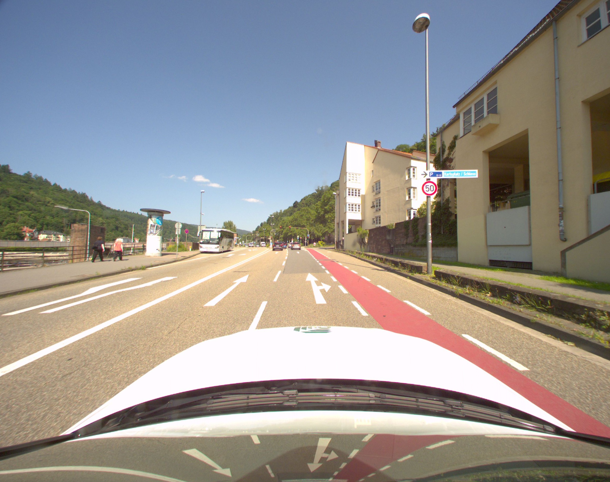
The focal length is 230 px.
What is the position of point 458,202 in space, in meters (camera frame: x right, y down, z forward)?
(8.60, -2.09, 13.18)

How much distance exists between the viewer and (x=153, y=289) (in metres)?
7.62

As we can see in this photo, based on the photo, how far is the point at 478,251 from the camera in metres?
11.8

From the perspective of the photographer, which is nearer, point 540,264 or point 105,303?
point 105,303

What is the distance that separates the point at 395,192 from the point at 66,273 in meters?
32.7

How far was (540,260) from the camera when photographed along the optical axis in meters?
8.85

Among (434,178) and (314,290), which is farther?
(434,178)

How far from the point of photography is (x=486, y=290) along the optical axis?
18.2ft

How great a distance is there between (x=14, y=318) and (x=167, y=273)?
6.64 meters

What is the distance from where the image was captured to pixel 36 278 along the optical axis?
29.8ft

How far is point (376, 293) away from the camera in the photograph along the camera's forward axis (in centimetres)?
641

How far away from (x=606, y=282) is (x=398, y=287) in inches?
217

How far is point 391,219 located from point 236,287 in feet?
95.5

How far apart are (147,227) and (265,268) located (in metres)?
14.8

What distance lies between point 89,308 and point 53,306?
52.3 inches

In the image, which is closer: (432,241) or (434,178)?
(434,178)

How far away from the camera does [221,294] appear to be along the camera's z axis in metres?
6.59

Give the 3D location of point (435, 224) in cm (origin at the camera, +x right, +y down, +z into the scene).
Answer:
(908, -110, 1645)

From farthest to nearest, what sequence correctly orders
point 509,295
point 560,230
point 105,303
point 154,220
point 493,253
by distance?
point 154,220
point 493,253
point 560,230
point 105,303
point 509,295

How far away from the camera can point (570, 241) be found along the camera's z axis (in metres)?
7.91

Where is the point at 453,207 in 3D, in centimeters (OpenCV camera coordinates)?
(967, -213, 1528)

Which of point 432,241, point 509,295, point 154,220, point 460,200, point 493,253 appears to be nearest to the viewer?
point 509,295

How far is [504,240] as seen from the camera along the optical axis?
1035cm
